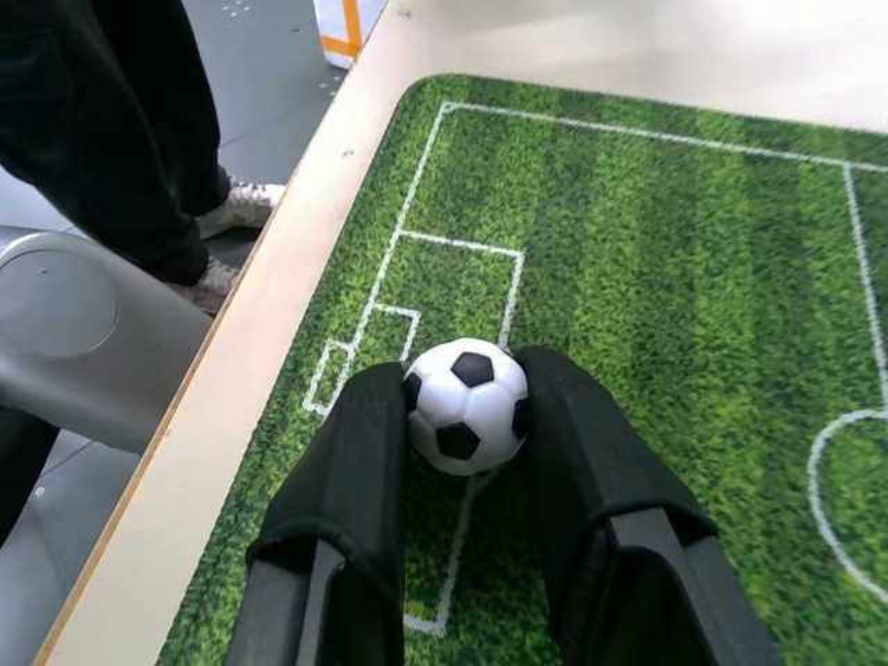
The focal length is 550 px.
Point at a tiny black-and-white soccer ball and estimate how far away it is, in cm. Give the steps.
Pixel: (466, 405)
Opposite edges: (462, 339), (474, 473)
Apparent span = sqrt((474 - 462)^2 + (473 - 339)^2) = 135 px
Physical span: about 2.2 cm
Depth = focal length * physical span / apparent span = 550 * 2.2 / 135 = 9.0 cm
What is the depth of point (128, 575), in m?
0.097
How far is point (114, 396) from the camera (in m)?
0.276
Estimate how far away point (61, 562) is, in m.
0.671
